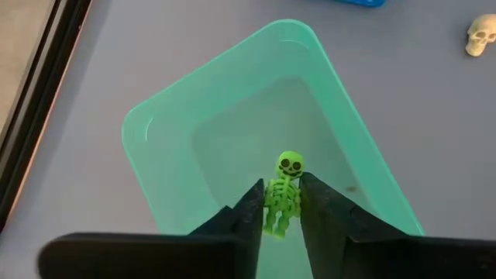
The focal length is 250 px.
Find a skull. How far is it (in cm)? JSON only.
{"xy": [483, 28], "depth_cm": 15.7}
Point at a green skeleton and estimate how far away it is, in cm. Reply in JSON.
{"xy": [283, 200], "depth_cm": 9.9}
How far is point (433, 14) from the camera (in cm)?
17.3
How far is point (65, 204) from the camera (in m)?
0.24
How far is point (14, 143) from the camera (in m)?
0.24
